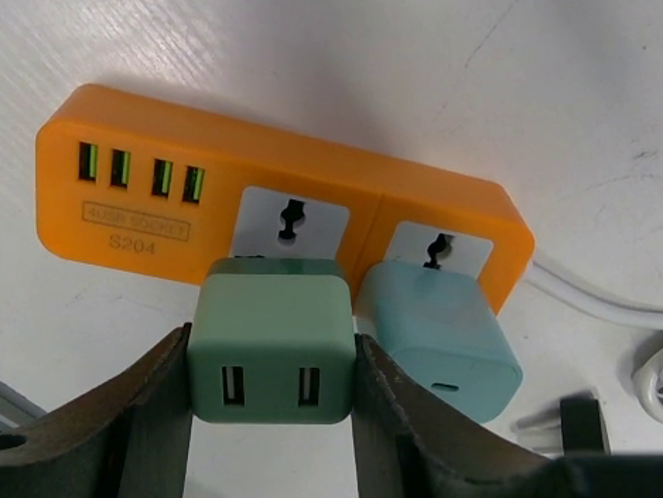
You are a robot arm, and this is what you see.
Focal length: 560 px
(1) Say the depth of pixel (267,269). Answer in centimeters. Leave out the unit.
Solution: 15.4
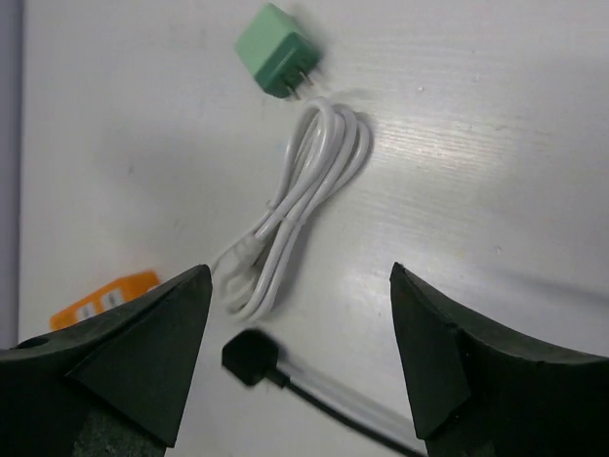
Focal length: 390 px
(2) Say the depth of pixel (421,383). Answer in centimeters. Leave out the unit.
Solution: 10.4
